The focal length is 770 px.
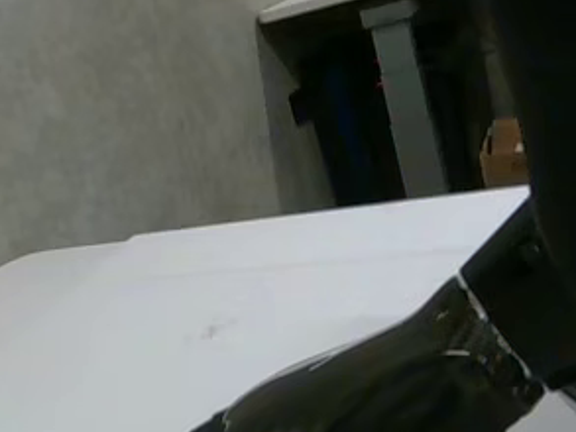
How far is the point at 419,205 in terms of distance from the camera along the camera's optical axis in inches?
28.82

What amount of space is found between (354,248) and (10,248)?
48.3 cm

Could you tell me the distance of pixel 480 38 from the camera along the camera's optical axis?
2012 mm

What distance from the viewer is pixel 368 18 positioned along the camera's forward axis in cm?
171.4

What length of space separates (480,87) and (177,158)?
1007 mm

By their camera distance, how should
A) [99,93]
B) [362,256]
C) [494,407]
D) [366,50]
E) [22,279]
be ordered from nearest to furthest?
[494,407] → [362,256] → [22,279] → [99,93] → [366,50]

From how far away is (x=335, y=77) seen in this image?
1.91m

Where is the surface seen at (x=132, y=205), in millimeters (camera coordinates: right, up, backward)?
(-246, 17, -1202)

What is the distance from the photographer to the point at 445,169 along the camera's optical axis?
181.4cm

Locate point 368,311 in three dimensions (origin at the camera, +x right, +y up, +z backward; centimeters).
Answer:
(5.5, -6.8, -56.1)

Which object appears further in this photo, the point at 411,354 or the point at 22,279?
the point at 22,279

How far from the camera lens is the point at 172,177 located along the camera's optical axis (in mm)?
1330

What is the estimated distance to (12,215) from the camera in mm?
948

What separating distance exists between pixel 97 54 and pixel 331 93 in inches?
32.52

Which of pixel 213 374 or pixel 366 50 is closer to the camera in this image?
pixel 213 374

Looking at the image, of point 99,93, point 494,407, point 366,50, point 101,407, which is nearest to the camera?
point 494,407

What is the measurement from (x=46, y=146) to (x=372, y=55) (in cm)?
107.3

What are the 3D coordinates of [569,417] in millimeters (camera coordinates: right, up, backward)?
(136, -99, -399)

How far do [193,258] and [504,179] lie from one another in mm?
1289

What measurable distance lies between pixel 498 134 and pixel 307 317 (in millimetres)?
1541

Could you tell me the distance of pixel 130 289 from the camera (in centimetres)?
71.2

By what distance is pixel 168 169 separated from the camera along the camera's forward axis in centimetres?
131.9
